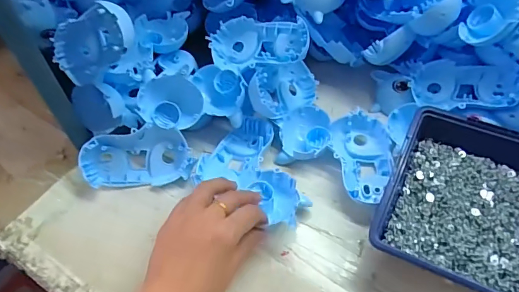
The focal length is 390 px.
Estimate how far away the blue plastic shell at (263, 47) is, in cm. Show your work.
Endpoints: (210, 49), (308, 32)
Physical size ≈ 12.0 cm
Size in the image = √((308 - 210)² + (49 - 32)²) = 99 px
Distance = focal length × physical size / size in the image = 390 × 12.0 / 99 = 47.3 cm
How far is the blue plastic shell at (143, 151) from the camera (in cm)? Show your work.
Endpoints: (81, 171), (188, 145)
Physical size ≈ 12.6 cm
Size in the image = √((188 - 81)² + (171 - 145)²) = 110 px
Distance = focal length × physical size / size in the image = 390 × 12.6 / 110 = 44.7 cm
